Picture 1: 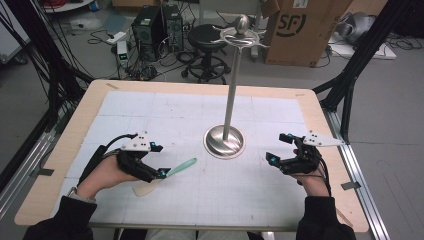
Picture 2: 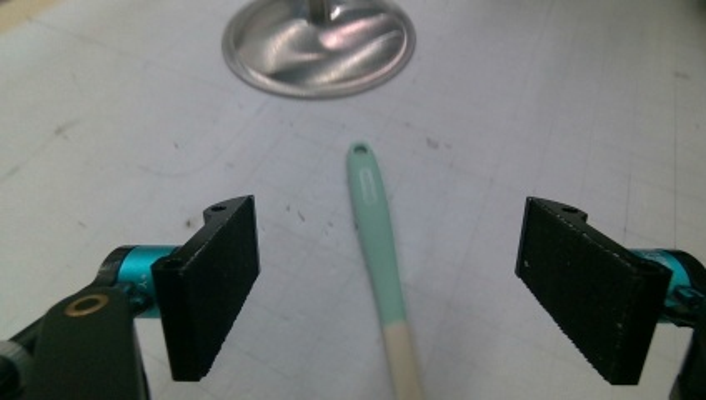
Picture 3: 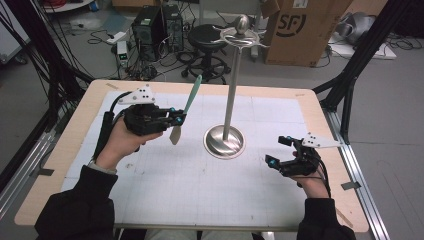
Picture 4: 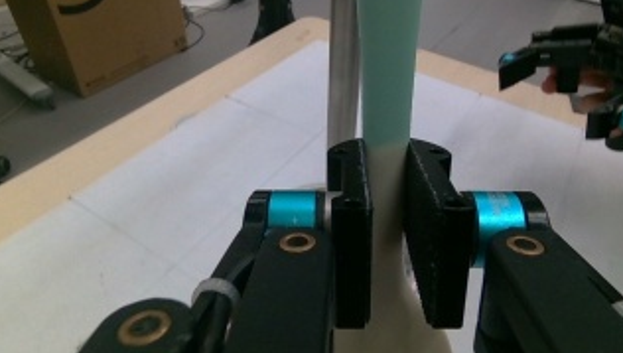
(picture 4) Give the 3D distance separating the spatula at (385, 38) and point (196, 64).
Approximately 1878 mm
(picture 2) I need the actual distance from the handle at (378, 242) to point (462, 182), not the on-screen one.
Approximately 64 mm
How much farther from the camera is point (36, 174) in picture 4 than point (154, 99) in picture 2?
177 mm
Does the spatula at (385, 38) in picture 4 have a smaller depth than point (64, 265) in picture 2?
Yep
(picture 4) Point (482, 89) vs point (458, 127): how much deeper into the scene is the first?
Approximately 76 mm
